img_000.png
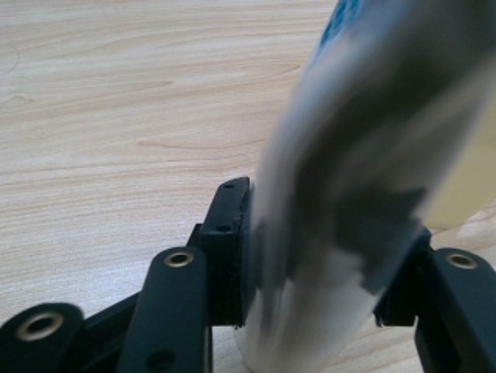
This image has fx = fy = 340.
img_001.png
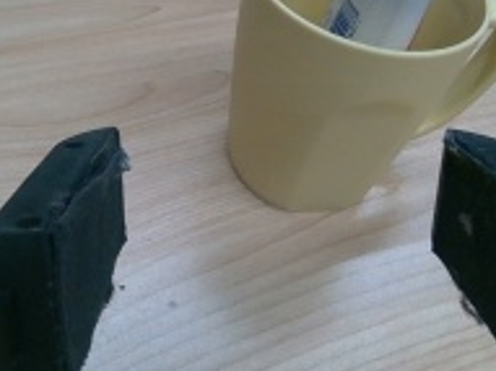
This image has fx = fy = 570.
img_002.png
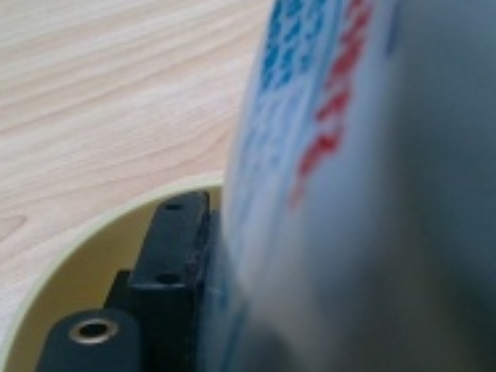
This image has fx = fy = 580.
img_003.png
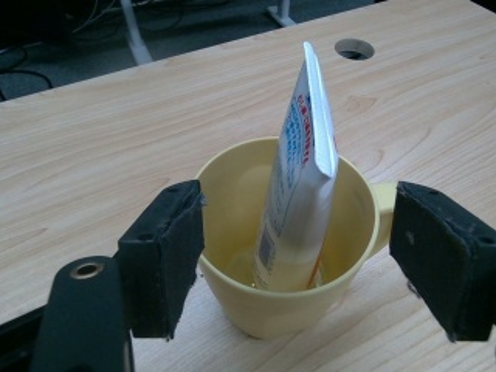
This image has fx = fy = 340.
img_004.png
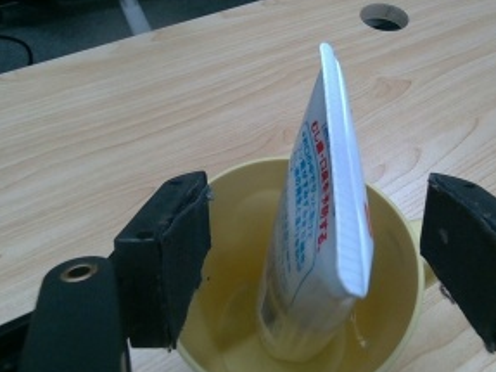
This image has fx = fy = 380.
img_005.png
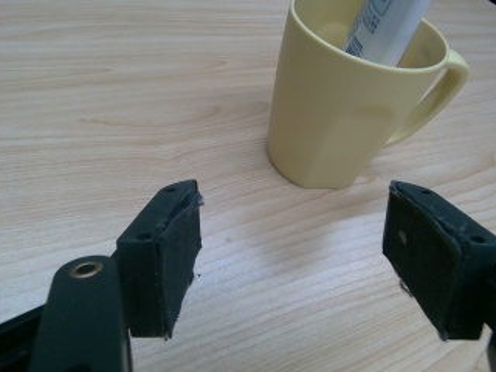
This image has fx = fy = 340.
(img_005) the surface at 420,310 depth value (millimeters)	188
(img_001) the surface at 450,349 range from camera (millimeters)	230
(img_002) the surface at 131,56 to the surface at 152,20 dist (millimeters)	30
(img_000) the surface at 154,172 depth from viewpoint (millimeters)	197
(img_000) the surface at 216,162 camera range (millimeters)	202
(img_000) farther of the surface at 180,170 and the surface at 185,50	surface at 185,50
